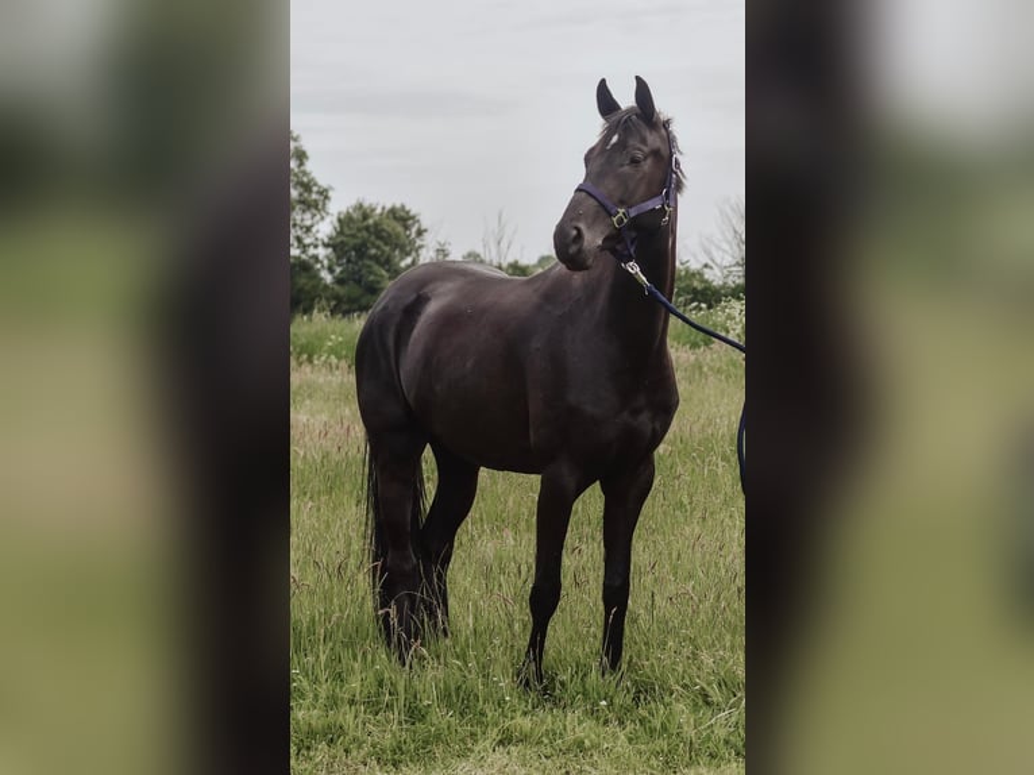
Estimate the camera's range to the blue lead rope at pixel (710, 334). 14.0 ft
